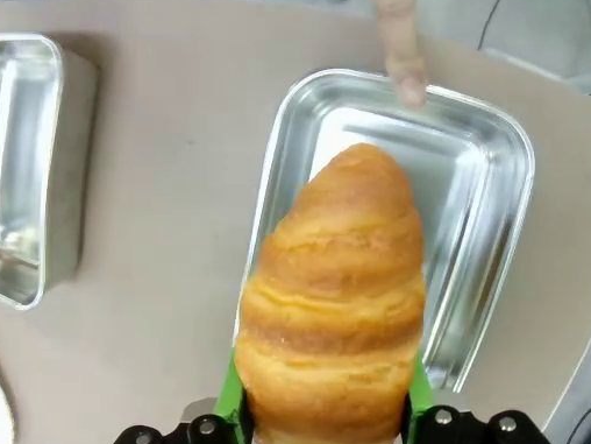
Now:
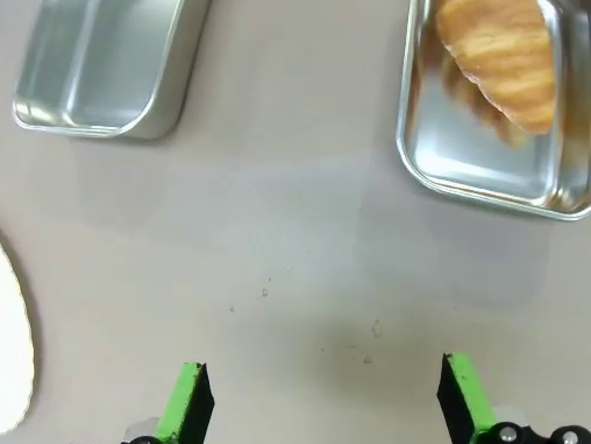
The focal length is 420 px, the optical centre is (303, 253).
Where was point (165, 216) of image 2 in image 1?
[84, 338]
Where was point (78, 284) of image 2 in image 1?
[32, 370]
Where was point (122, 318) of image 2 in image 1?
[67, 401]
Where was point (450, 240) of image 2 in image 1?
hidden
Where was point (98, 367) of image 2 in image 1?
[57, 427]
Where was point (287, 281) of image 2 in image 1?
[180, 403]
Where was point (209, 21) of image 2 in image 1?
[92, 161]
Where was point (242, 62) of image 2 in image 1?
[124, 213]
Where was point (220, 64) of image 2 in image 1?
[106, 212]
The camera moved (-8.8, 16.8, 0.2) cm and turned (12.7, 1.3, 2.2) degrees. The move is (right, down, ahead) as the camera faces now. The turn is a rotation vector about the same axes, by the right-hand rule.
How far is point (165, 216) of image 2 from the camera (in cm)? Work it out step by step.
Same point in image 1: (84, 338)
Lens distortion: too large to triangulate
Depth ≈ 28.0 cm
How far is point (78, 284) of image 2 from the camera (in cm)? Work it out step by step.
Same point in image 1: (32, 370)
Lens distortion: too large to triangulate
Depth ≈ 29.3 cm
